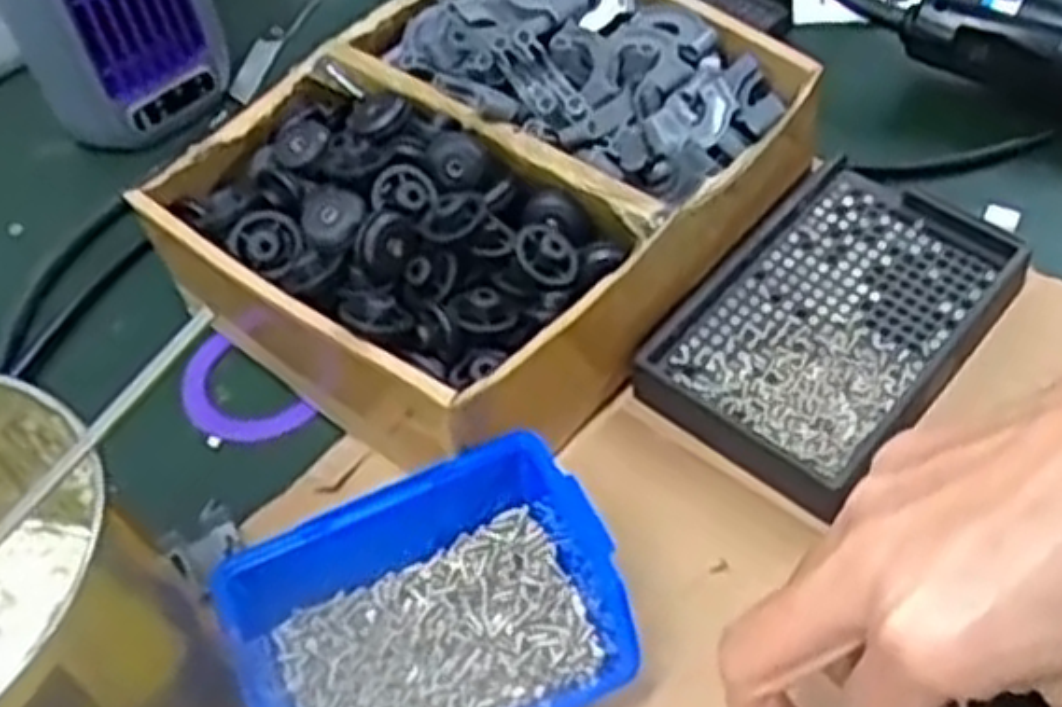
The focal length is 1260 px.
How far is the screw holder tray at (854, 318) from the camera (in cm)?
48.4
